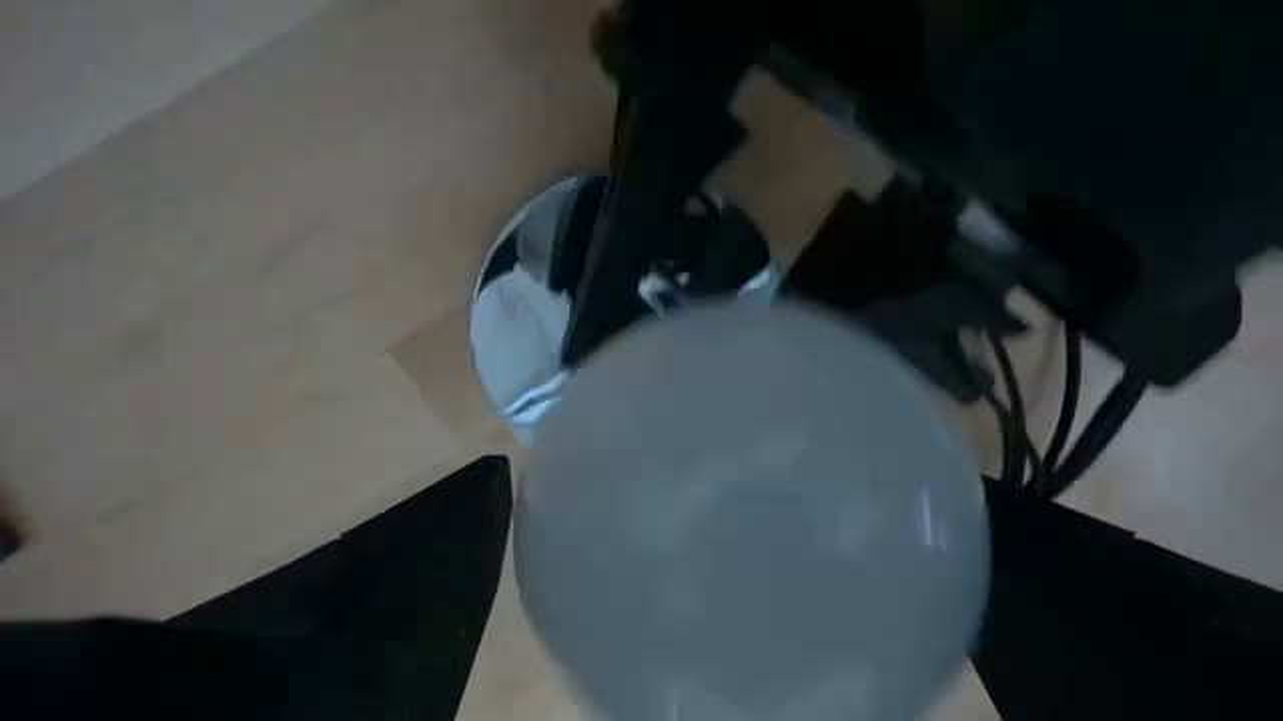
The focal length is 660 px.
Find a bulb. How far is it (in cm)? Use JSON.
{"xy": [754, 533], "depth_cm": 7.8}
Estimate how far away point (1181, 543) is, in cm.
28.5
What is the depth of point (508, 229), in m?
0.188
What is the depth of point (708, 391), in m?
0.081
